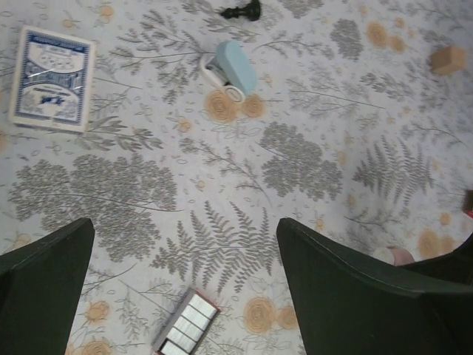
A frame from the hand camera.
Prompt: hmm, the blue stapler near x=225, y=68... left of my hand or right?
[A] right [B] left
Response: [A]

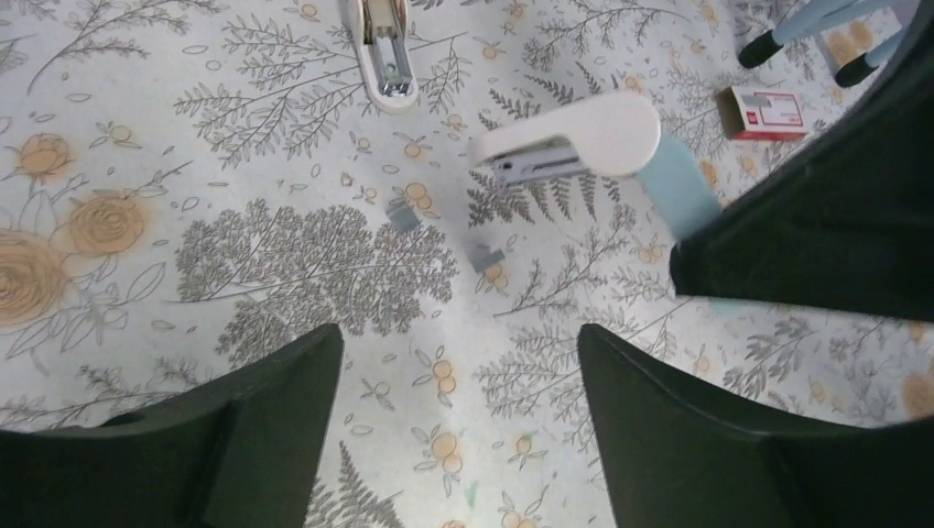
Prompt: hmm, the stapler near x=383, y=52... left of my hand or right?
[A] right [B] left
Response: [B]

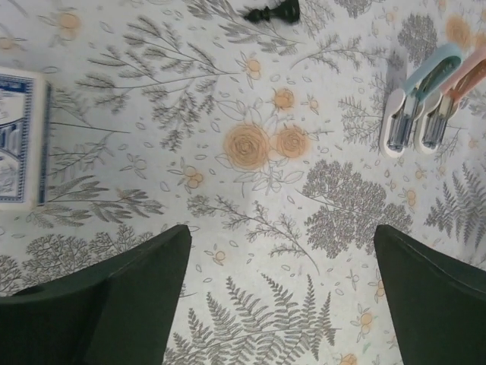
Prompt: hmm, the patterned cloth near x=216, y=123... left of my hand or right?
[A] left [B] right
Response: [A]

